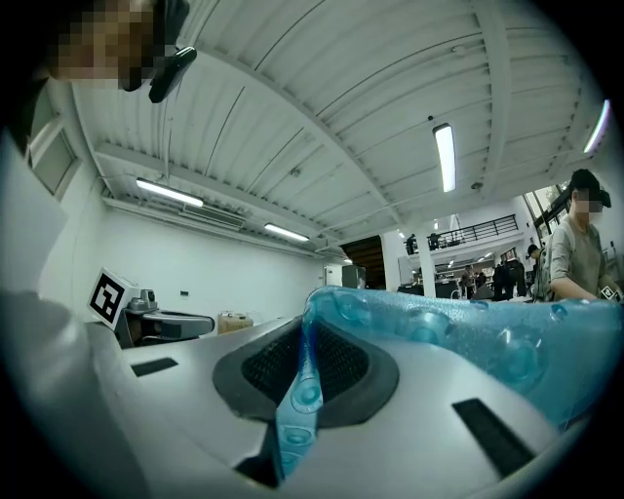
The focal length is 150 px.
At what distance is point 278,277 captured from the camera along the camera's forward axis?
170.00 inches

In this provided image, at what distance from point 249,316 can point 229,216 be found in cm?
249.8

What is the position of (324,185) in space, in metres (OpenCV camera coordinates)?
(0.222, -0.974, 2.261)

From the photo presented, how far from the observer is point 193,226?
8.842ft

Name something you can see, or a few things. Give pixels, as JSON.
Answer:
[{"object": "blue sheet", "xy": [468, 336]}]

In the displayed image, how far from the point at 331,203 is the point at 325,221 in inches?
30.03

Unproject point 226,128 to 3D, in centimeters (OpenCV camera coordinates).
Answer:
(-93.6, -132.0, 124.7)

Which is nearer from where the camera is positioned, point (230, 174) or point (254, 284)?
point (230, 174)

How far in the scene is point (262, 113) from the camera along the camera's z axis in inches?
45.36

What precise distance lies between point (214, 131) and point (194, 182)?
3.011 feet

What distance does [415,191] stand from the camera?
7.303 ft

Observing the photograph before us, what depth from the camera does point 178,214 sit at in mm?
2445

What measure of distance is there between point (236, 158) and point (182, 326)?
216.7cm

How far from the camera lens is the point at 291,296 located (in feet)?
14.606

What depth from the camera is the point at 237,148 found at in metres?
1.533

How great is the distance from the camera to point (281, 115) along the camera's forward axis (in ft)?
3.908

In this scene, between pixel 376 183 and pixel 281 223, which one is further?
pixel 281 223

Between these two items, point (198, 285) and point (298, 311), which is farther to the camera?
point (298, 311)
